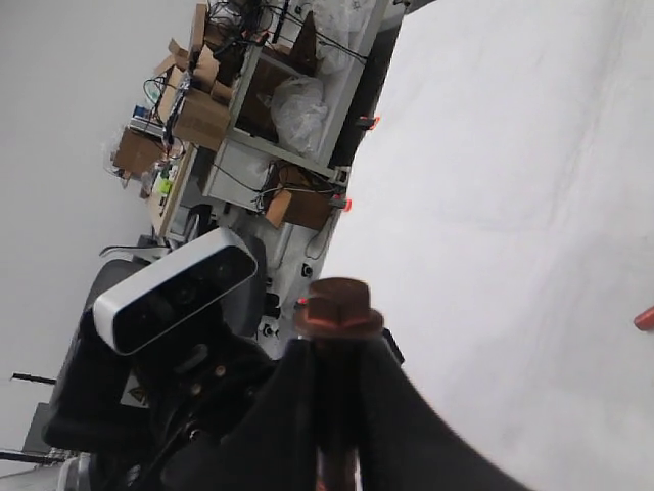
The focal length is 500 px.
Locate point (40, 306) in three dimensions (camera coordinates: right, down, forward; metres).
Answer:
(-2.162, 0.601, 3.745)

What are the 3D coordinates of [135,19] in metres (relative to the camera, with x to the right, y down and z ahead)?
(-1.488, -1.551, 3.824)

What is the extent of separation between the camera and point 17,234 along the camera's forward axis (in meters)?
3.657

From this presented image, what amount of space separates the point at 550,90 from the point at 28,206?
13.171 ft

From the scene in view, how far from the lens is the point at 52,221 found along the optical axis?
3731 mm

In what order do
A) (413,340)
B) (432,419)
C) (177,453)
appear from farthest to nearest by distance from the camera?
(413,340) > (177,453) > (432,419)

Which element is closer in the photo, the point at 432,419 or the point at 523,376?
the point at 432,419

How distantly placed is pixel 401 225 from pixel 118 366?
1.311 feet

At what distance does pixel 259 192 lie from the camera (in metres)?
2.887

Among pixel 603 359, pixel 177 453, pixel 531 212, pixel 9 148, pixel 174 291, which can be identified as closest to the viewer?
pixel 177 453

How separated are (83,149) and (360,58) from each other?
2.370 meters

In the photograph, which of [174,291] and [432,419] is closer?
[432,419]

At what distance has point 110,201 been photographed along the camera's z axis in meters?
3.884

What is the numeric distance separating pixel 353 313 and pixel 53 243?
4192 mm

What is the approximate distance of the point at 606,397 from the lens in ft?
1.028

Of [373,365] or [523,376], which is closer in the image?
[373,365]

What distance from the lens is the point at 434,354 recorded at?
47.0 cm

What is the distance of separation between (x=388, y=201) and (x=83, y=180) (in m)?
3.721

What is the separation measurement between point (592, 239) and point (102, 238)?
4.025 m

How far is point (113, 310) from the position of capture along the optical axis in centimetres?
19.9

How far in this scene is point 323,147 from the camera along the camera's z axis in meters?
2.600

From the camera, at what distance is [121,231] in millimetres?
3926

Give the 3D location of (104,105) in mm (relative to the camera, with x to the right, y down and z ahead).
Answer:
(-1714, -898, 3807)
